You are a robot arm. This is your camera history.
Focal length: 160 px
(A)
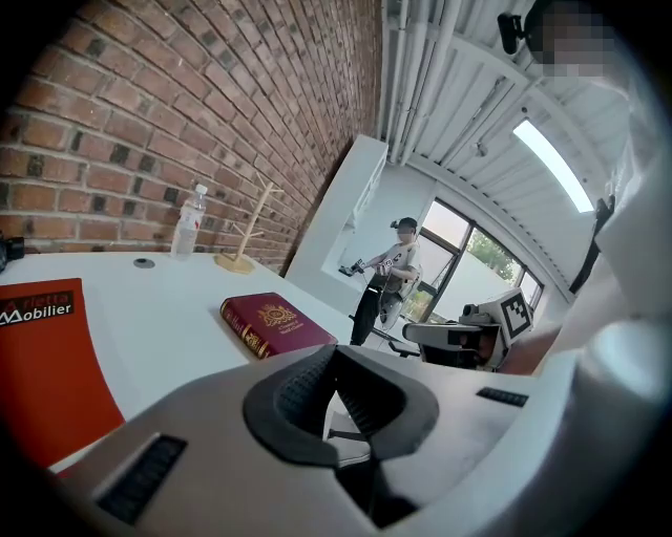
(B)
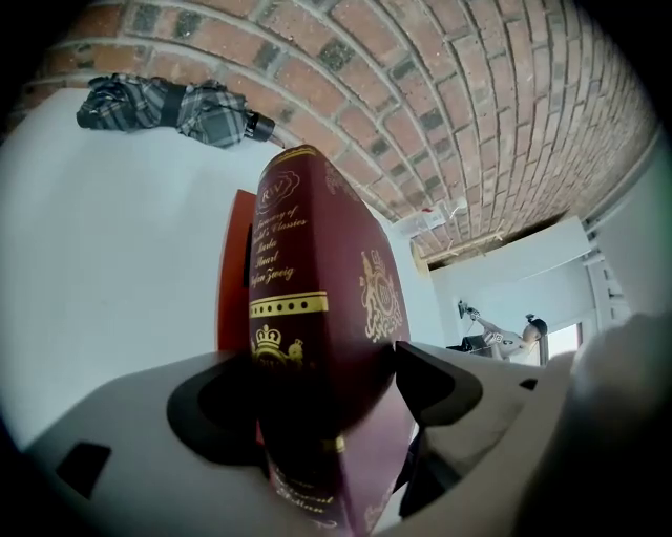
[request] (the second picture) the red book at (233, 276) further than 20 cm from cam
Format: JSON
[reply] {"answer": false}
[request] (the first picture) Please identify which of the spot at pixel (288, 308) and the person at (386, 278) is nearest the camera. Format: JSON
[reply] {"answer": "spot at pixel (288, 308)"}
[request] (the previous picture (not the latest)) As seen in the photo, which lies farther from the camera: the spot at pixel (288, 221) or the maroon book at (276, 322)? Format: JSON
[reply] {"answer": "spot at pixel (288, 221)"}
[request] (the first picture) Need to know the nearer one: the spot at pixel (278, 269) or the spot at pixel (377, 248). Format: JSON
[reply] {"answer": "spot at pixel (278, 269)"}
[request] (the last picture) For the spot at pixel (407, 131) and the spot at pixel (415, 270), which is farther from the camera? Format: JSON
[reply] {"answer": "spot at pixel (415, 270)"}
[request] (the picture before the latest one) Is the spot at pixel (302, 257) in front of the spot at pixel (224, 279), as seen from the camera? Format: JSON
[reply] {"answer": false}
